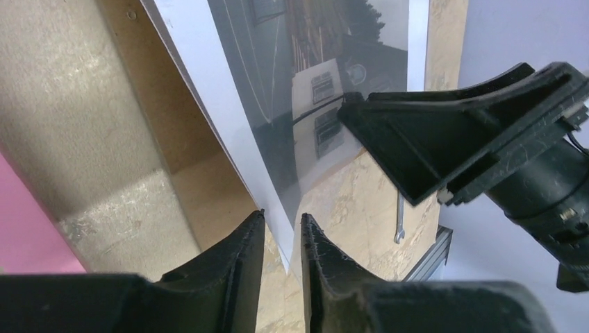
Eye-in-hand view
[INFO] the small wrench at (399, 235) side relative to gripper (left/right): right
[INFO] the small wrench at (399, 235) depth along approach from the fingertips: 13.1 cm
